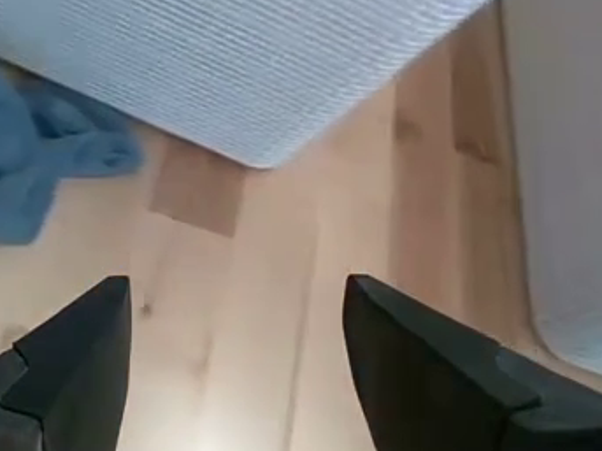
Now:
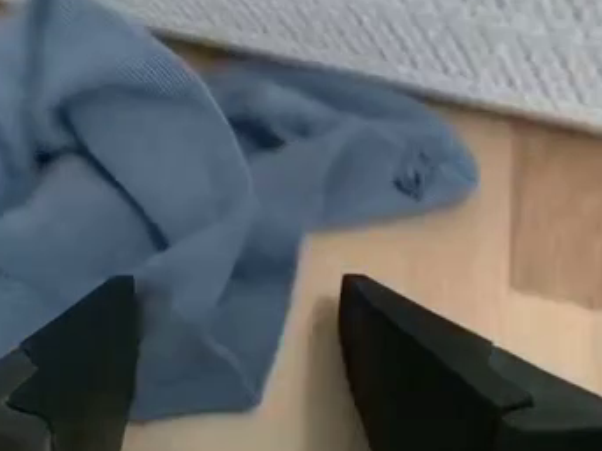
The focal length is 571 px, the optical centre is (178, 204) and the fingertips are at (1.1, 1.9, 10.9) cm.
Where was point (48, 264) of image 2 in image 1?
out of view
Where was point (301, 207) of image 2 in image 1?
[61, 166]
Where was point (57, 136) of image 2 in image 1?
out of view
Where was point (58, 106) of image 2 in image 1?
out of view
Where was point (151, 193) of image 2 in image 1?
out of view
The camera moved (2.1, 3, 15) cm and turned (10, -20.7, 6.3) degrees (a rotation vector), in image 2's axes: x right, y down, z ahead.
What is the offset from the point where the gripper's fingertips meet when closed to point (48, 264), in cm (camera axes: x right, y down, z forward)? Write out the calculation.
Match in image 1: out of view, so can't triangulate
Depth by eye ≈ 11.5 cm
Right of the camera = (x - centre x) * depth / focal length = (48 - 178) * 11.5 / 571 = -2.6 cm
Down from the camera = (y - centre y) * depth / focal length = (264 - 204) * 11.5 / 571 = 1.2 cm
Offset = (right, down, depth) - fingertips = (-2.6, 1.2, 11.5) - (1.1, 1.9, 10.9) = (-3.7, -0.7, 0.6) cm
Would the fingertips close on that exact spot? maybe
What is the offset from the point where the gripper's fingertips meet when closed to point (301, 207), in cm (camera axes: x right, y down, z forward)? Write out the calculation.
Match in image 1: (61, 166)
Lens distortion: small
With the camera's turn undone = (61, 166) rotated by (-10, 20.7, -6.3) degrees = (272, 268)
Shift in y = 268 - 207 = 61 px
Pixels from centre = 268 - 204 = 64 px
Depth = (focal length * move down - pixels from centre * move ahead) / shift = (571 * 3 - 64 * 15) / 61 = (1713 - 960) / 61 = 753 / 61 = 12.3 cm
Right of the camera = (x - centre x) * depth / focal length = (301 - 178) * 12.3 / 571 = 2.6 cm
Down from the camera = (y - centre y) * depth / focal length = (207 - 204) * 12.3 / 571 = 0.1 cm
Offset = (right, down, depth) - fingertips = (2.6, 0.1, 12.3) - (1.1, 1.9, 10.9) = (1.5, -1.8, 1.4) cm
Would the fingertips close on that exact spot? no
